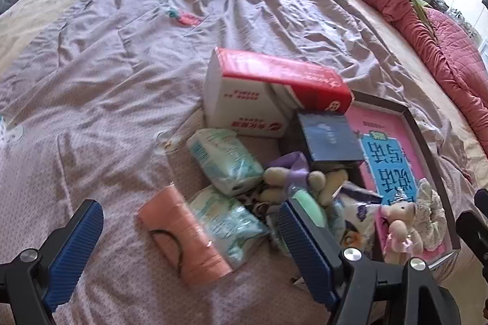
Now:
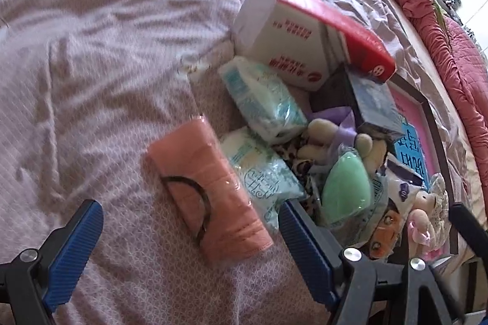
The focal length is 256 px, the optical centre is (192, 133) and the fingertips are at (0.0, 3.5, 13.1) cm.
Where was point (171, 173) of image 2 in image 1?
[154, 227]
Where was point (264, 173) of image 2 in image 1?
[226, 219]
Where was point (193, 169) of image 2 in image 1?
[168, 223]
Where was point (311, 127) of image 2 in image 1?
[265, 176]
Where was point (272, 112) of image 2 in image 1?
[227, 172]
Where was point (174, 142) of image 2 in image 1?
[155, 205]
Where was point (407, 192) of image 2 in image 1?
[365, 212]
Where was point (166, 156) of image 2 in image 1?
[150, 216]
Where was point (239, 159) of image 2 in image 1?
[206, 211]
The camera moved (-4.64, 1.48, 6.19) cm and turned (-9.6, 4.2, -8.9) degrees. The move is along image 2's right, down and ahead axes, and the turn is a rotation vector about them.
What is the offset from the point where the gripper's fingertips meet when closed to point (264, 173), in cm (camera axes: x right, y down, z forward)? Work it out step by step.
Same point in image 1: (226, 219)
Lens distortion: small
Without the rotation = (226, 219) rotated by (9.6, -4.2, 8.9) degrees = (196, 176)
Disparity in x = 196 - 264 = -68 px
Pixels from centre = 196 - 192 = 4 px
Depth = (focal length × move right - pixels from centre × move ahead) / disparity = (256 × (-4.64) - 4 × 6.19) / (-68) = (-1187.84 - 24.76) / (-68) = -1212.6 / (-68) = 17.8 cm
Right of the camera ≈ 5.2 cm
Down from the camera ≈ 2.9 cm
From the fingertips = (right, down, depth) - fingertips = (5.2, 2.9, 17.8) - (0.0, 3.5, 13.1) = (5.2, -0.6, 4.7) cm
Between the fingers? no
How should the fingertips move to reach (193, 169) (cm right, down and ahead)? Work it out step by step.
Same point in image 1: (168, 223)
Lens distortion: small
Without the rotation = (168, 223) rotated by (9.6, -4.2, 8.9) degrees = (140, 172)
Disparity in x = 140 - 193 = -53 px
Pixels from centre = 140 - 192 = -52 px
Depth = (focal length × move right - pixels from centre × move ahead) / disparity = (256 × (-4.64) - (-52) × 6.19) / (-53) = (-1187.84 - (-321.88)) / (-53) = -865.96 / (-53) = 16.3 cm
Right of the camera = (x - centre x) × depth / focal length = (193 - 192) × 16.3 / 256 = 0.1 cm
Down from the camera = (y - centre y) × depth / focal length = (169 - 133) × 16.3 / 256 = 2.3 cm
From the fingertips = (right, down, depth) - fingertips = (0.1, 2.3, 16.3) - (0.0, 3.5, 13.1) = (0.1, -1.2, 3.2) cm
Between the fingers? no
